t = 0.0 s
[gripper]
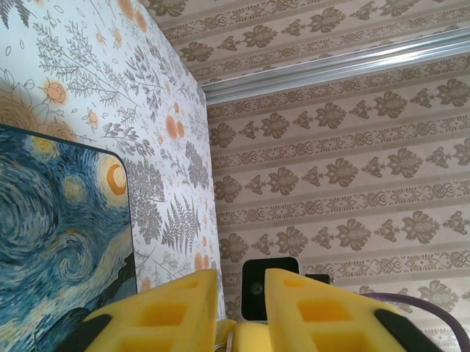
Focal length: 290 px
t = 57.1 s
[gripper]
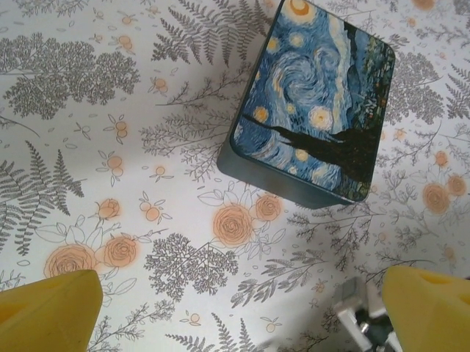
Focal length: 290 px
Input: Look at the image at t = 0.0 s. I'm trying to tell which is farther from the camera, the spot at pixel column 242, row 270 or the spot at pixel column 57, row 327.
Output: The spot at pixel column 242, row 270.
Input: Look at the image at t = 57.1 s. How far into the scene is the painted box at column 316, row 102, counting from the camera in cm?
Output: 25 centimetres.
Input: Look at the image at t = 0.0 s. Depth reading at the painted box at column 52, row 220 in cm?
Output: 13 centimetres.
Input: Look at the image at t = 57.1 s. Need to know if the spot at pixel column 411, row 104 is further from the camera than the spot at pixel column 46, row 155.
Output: Yes.
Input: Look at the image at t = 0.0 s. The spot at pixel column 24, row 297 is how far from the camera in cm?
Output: 11 centimetres.
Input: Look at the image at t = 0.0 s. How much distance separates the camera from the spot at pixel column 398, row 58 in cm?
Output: 66 centimetres.
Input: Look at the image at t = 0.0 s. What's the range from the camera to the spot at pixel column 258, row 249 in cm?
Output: 66 centimetres.
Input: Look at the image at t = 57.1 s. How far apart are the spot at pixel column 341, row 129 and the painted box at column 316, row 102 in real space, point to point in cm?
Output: 3 centimetres.
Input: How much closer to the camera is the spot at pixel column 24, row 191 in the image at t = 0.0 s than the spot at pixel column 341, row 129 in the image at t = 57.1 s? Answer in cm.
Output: 13 centimetres.
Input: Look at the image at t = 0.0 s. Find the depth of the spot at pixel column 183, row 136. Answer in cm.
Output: 52 centimetres.
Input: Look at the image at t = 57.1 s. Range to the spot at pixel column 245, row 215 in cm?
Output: 29 centimetres.
